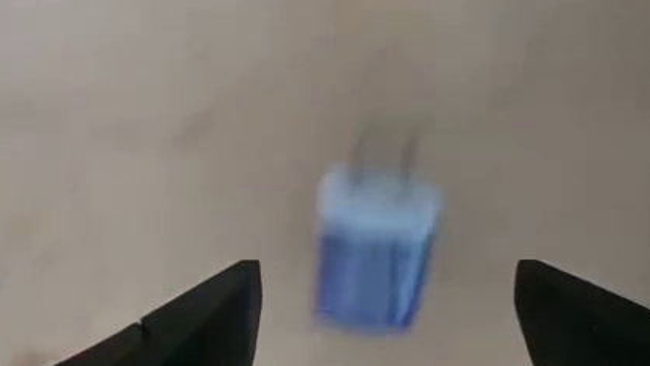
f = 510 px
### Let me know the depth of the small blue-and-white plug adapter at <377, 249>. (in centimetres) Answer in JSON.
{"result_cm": 12.3}

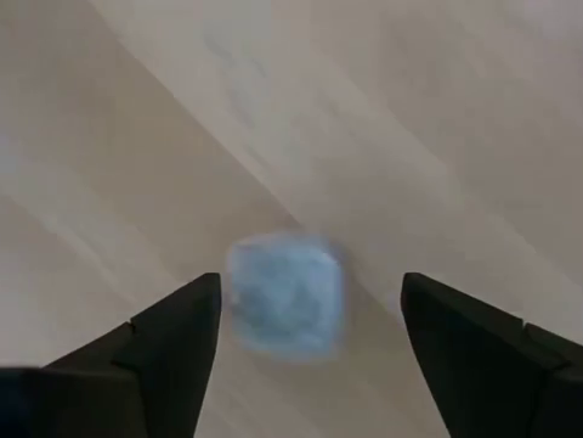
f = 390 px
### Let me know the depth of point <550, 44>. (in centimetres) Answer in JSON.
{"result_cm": 12.3}

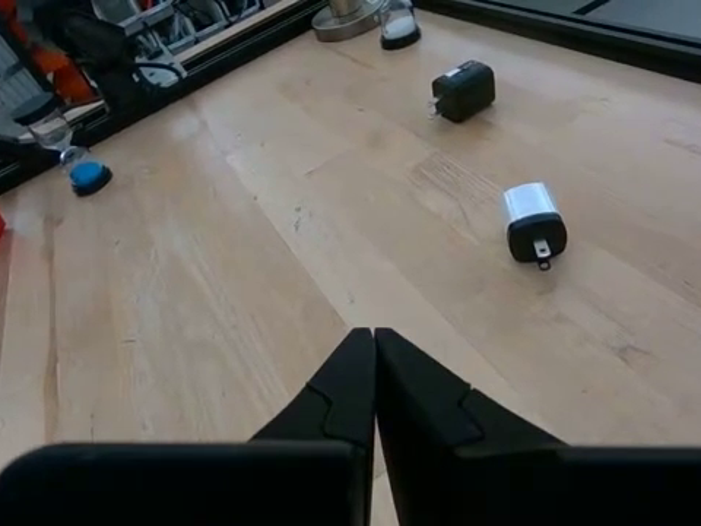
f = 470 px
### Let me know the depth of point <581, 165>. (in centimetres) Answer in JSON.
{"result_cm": 31.7}

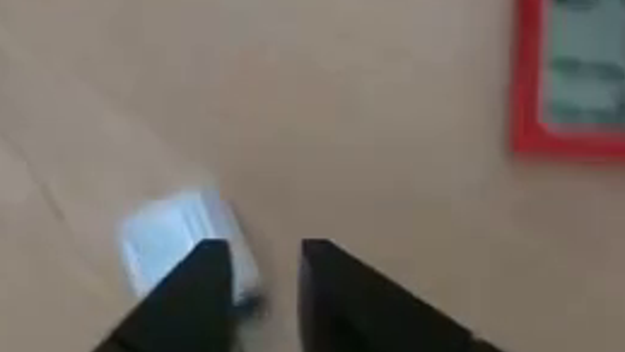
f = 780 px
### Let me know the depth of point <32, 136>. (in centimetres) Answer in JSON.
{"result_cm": 22.0}

